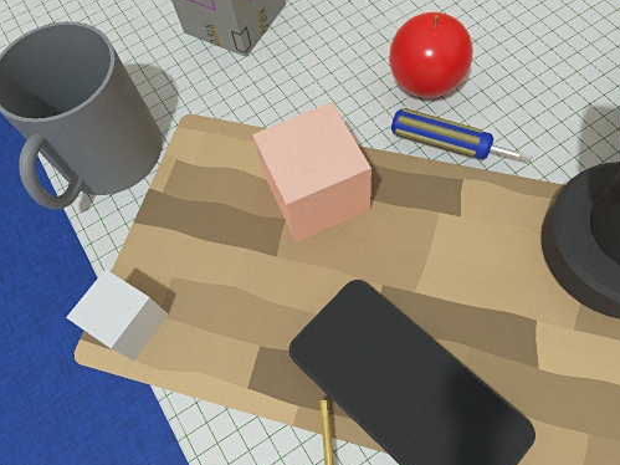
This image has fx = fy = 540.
Length of the straight line joining the block at column 314, row 170 and the screwdriver at column 449, row 136, in centimeters?
12.3 centimeters

Is it the case that the screwdriver at column 449, row 136 is closer to the camera than the cube at column 118, row 315?
no

Estimate, in the real 3D scene, the distance from the cube at column 118, row 315 to the phone at column 414, row 399. (Unit: centimeters)
20.3 centimeters

What is the depth value of point column 87, row 35, in centimeters?
40.4 centimeters

Of the phone at column 414, row 399 and point column 1, row 294, which has the smaller depth?
the phone at column 414, row 399

Tell me the distance between point column 87, row 35 and point column 584, row 204. (Unit: centimeters)
37.7 centimeters

Kindly provide the distance between point column 616, row 233 and point column 338, row 200. (Unit: centimeters)
18.0 centimeters

How far back from the lens is the block at column 314, row 170, in centimeters?
37.0 centimeters

